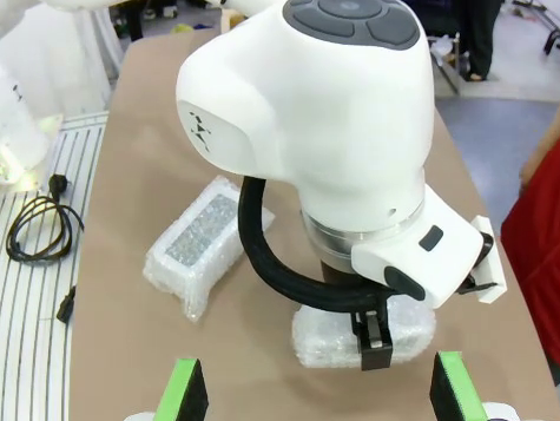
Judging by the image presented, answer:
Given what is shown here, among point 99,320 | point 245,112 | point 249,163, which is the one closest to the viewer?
point 245,112

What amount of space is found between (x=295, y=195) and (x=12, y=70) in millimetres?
1792

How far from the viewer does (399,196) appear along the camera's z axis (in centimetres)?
24.9

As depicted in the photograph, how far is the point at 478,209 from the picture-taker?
0.60 m

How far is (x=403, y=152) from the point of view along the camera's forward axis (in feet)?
0.74

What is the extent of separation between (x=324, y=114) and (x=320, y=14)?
2.06 inches

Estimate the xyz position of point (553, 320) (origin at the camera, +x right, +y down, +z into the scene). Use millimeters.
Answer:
(456, 177, 598)

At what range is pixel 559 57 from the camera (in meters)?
2.69

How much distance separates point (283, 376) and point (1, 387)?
48.9 centimetres

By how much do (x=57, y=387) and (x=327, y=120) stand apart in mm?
603

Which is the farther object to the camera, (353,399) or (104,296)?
(104,296)

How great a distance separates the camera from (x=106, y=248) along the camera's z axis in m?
0.57

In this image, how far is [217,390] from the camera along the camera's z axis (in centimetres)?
44.8

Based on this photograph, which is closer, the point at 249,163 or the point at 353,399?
the point at 249,163

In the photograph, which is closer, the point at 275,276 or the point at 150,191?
the point at 275,276

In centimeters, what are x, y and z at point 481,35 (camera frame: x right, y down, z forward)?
(114.0, -103.4, 215.7)

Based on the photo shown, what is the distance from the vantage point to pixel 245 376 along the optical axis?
0.46m

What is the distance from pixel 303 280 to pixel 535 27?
3.77m

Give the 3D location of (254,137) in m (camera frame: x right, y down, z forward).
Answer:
(-0.015, -0.041, 0.239)

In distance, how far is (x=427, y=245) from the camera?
0.876 ft

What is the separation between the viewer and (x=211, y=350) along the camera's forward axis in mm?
477

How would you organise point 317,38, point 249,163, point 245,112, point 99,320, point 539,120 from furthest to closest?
point 539,120 → point 99,320 → point 249,163 → point 245,112 → point 317,38

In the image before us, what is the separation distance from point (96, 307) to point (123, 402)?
0.13 m
